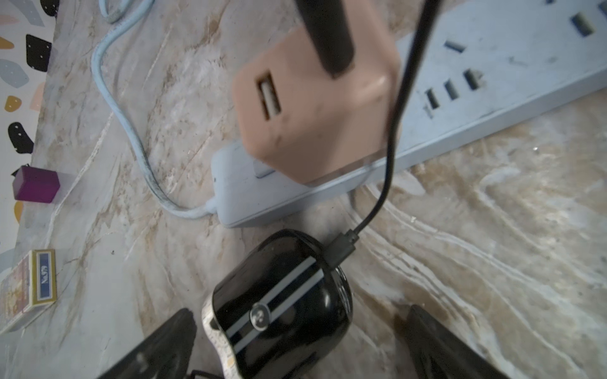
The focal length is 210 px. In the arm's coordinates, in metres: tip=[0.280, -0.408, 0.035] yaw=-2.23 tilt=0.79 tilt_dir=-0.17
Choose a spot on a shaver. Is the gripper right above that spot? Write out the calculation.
Shaver: at (279, 305)
Where the gripper would land: (299, 317)
Offset right in the picture ≈ -0.003 m
Offset up in the picture ≈ 0.008 m
Picture right, in the arm's axes = (cos(yaw), sin(yaw)) = (cos(-2.23), sin(-2.23)) = (-0.612, -0.790)
Picture up, in the arm's axes = (-sin(yaw), cos(yaw)) = (0.790, -0.612)
Move = offset right × picture right + offset up × picture up = -0.003 × (-0.612, -0.790) + 0.008 × (0.790, -0.612) = (0.008, -0.003) m
Target = tip + move = (0.280, -0.408) + (0.008, -0.003) = (0.288, -0.411) m
Distance to move = √(0.008² + (-0.003)²) = 0.009 m
Lined up (within 0.02 m)? 0.009 < 0.02, so yes
